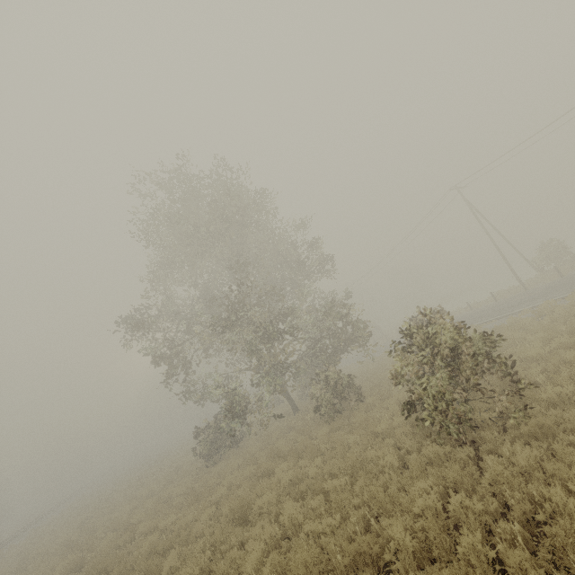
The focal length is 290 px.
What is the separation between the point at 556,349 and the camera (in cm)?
948

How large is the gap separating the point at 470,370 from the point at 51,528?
3490cm

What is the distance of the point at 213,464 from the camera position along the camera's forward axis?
17.6 m

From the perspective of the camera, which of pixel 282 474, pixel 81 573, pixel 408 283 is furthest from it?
pixel 408 283

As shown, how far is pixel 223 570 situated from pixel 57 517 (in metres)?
34.6

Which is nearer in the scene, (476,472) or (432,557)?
(432,557)

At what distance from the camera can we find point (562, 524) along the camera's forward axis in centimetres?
383

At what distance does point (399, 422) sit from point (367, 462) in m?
2.15

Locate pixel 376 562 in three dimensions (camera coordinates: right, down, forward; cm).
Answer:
(157, 482, 504)

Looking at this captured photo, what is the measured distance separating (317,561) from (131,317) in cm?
1679

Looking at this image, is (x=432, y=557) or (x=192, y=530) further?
(x=192, y=530)

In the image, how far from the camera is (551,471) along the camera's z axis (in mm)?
4523

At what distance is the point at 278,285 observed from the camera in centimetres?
2170

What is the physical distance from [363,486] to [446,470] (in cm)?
202

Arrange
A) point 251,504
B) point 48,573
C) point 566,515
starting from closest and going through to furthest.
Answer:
point 566,515, point 251,504, point 48,573

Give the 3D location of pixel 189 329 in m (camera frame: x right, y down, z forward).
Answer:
(-6.72, 2.85, 19.64)

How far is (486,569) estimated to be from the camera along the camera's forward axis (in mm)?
4004

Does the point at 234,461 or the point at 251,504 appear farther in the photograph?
the point at 234,461
